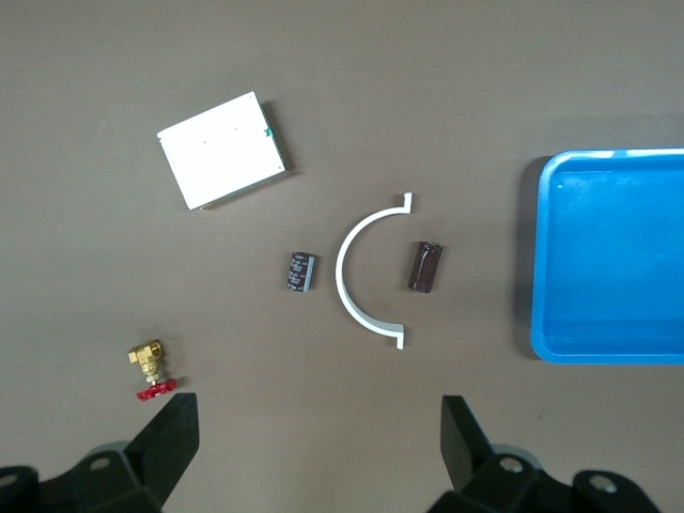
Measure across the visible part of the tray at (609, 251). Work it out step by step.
Physical size ≈ 25.9 cm
Opposite edges: (607, 151), (607, 362)
Apparent size = 362 - 151 = 211 px
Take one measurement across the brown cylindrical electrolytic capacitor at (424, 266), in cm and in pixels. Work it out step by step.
Physical size ≈ 6.1 cm
Opposite edges: (418, 290), (431, 243)
Apparent size = sqrt((431 - 418)^2 + (290 - 243)^2) = 49 px
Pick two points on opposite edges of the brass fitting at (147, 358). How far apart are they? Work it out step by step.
Physical size ≈ 5.3 cm
Opposite edges: (142, 345), (156, 381)
Apparent size = sqrt((156 - 142)^2 + (381 - 345)^2) = 39 px
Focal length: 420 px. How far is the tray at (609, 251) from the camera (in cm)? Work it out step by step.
Distance = focal length * physical size / apparent size = 420 * 25.9 / 211 = 51.6 cm
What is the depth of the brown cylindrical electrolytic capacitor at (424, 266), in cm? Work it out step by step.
Distance = focal length * physical size / apparent size = 420 * 6.1 / 49 = 52.3 cm
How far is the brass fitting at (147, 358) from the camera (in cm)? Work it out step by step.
Distance = focal length * physical size / apparent size = 420 * 5.3 / 39 = 57.1 cm
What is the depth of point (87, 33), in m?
0.519
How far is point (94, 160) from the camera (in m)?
0.543
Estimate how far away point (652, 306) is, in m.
0.530
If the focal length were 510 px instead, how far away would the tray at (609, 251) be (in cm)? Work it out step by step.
Distance = focal length * physical size / apparent size = 510 * 25.9 / 211 = 62.6 cm
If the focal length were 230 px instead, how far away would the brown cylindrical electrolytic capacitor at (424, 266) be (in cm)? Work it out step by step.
Distance = focal length * physical size / apparent size = 230 * 6.1 / 49 = 28.6 cm
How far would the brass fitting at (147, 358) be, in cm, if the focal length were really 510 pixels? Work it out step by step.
Distance = focal length * physical size / apparent size = 510 * 5.3 / 39 = 69.3 cm
